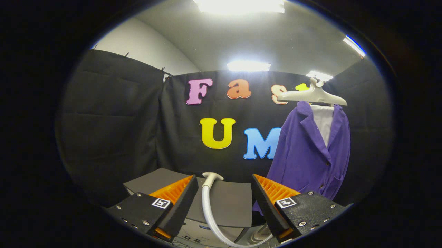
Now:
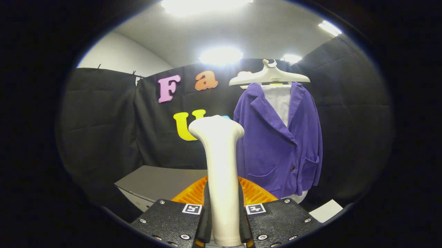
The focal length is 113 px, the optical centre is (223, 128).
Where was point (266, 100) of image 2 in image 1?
[314, 120]
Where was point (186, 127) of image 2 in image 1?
[212, 134]
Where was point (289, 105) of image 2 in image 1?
[330, 127]
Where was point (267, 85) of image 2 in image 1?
[314, 106]
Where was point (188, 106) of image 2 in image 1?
[217, 113]
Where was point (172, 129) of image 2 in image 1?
[196, 134]
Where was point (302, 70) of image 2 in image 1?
[332, 90]
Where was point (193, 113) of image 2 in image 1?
[222, 121]
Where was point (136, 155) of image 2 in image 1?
[152, 153]
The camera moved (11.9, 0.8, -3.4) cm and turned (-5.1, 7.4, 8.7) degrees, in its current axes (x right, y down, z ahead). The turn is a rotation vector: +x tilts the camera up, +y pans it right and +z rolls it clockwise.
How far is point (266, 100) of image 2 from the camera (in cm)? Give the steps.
In image 1: (314, 120)
Lens distortion: too large to triangulate
Estimated depth ≈ 38.8 cm
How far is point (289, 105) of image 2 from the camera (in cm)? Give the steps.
In image 1: (330, 127)
Lens distortion: too large to triangulate
Estimated depth ≈ 38.3 cm
